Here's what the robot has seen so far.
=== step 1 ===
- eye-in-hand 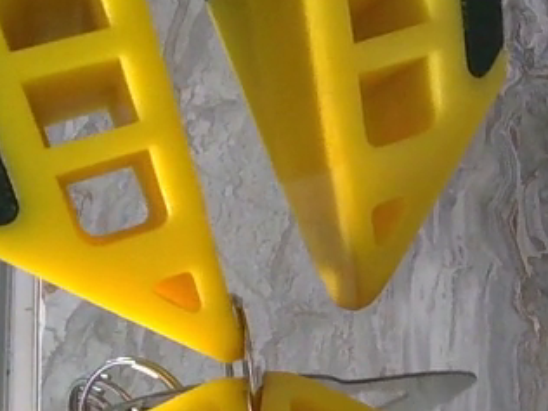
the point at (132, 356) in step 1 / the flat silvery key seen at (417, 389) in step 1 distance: 0.143 metres
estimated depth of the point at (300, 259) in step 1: 0.362 metres
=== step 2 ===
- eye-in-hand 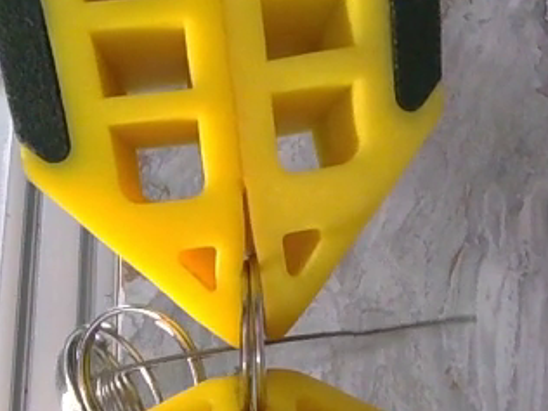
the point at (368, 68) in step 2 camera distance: 0.080 metres
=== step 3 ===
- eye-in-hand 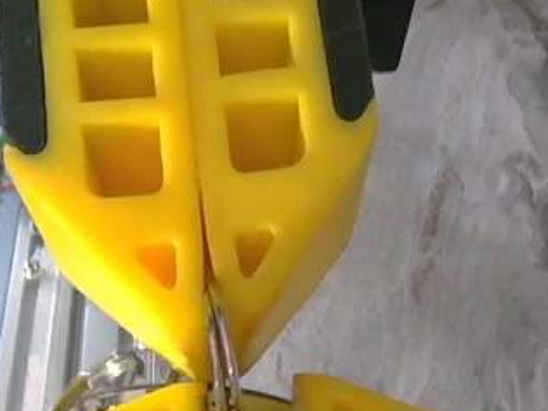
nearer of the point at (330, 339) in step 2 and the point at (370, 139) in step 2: The point at (370, 139) in step 2
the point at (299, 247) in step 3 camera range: 0.088 metres
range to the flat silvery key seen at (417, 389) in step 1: 0.353 metres
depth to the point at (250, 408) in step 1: 0.083 metres
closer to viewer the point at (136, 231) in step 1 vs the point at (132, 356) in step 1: The point at (136, 231) in step 1
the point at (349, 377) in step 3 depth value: 0.408 metres
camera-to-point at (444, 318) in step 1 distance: 0.367 metres
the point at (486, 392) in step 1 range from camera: 0.359 metres
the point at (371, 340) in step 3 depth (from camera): 0.422 metres
